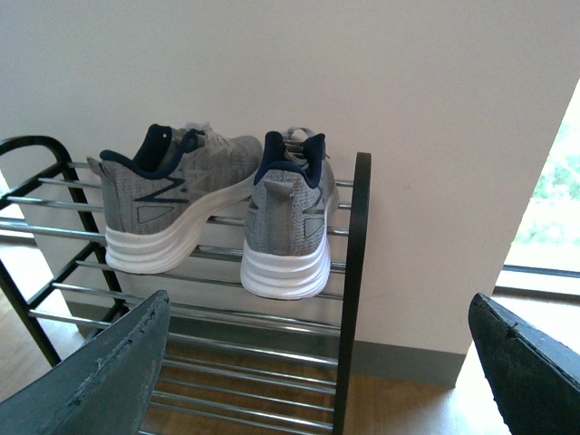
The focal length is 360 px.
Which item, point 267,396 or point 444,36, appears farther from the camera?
point 267,396

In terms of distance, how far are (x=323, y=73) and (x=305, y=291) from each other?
0.31 m

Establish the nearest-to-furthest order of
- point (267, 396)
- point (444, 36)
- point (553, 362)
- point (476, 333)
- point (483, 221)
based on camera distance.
point (553, 362) < point (476, 333) < point (444, 36) < point (483, 221) < point (267, 396)

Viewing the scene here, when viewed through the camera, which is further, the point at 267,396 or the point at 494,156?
the point at 267,396

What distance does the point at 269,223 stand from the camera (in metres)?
0.32

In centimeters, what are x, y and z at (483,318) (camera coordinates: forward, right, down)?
(9.1, 4.9, 2.5)

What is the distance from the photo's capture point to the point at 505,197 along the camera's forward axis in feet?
1.78

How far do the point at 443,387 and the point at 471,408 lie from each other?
0.07 m

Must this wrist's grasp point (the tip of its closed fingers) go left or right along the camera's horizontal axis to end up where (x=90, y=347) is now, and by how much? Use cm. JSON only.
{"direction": "left", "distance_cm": 4.8}

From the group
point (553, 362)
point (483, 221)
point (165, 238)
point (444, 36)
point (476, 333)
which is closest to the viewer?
point (553, 362)

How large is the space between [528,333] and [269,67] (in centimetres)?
48.4

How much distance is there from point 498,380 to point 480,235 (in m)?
0.56

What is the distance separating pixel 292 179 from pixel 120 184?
0.15 m

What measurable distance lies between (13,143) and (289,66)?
38.0 centimetres

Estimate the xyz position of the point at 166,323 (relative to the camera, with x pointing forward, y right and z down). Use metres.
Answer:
(0.095, -0.033, 0.027)

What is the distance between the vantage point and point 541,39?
433 mm

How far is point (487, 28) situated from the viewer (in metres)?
0.43

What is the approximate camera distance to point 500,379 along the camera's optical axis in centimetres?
8.5

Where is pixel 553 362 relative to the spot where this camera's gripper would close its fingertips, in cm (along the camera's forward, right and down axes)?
(-3.0, 4.4, 0.5)

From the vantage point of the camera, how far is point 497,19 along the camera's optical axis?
428 millimetres

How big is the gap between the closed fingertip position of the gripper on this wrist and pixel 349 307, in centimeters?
22.9

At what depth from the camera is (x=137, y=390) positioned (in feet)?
0.27

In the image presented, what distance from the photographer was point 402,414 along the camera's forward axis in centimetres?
74.4

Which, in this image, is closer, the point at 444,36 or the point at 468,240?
the point at 444,36

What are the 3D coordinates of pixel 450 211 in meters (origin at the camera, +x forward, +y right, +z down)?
(0.565, 0.252, -0.016)

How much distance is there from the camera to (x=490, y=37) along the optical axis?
43.9 centimetres

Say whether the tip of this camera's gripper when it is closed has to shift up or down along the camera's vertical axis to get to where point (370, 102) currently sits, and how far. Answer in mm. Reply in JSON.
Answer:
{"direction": "up", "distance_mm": 188}
